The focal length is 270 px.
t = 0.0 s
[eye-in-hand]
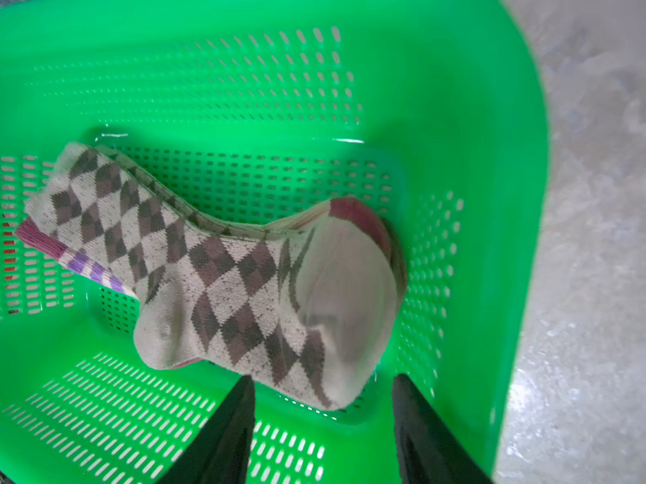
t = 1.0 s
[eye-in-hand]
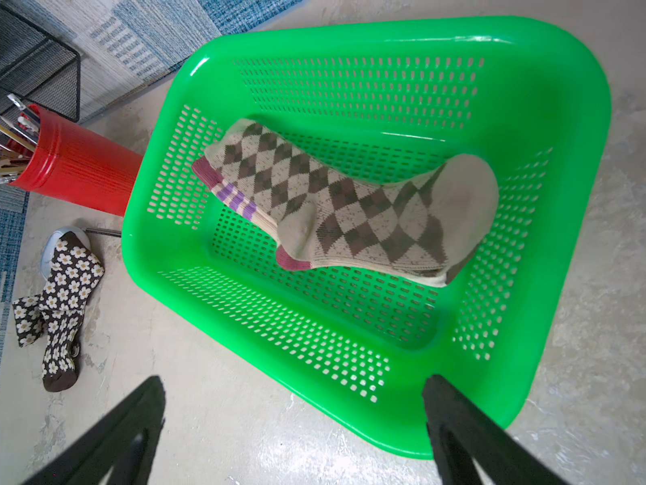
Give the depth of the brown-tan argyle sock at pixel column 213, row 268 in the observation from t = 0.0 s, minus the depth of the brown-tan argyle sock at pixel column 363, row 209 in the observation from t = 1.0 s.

-7.6 cm

